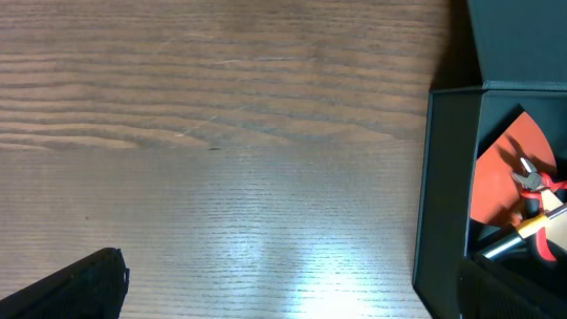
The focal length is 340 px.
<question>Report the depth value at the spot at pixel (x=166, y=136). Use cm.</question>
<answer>That's 29 centimeters.</answer>
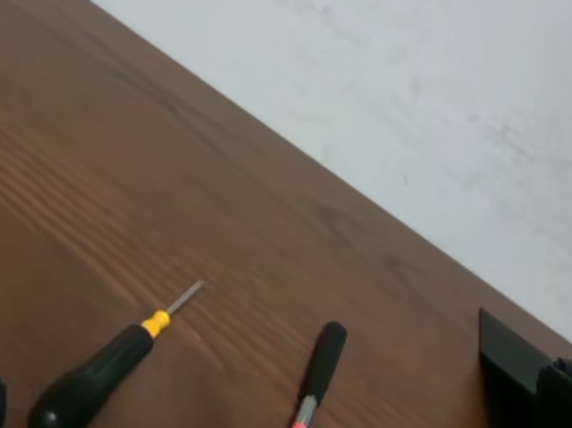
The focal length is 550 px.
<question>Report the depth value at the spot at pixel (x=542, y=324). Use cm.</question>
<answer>That's 64 centimeters.</answer>
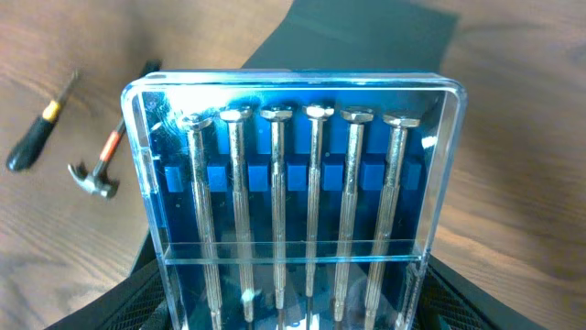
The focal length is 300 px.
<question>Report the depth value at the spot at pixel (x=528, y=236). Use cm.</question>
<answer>That's 31 centimeters.</answer>
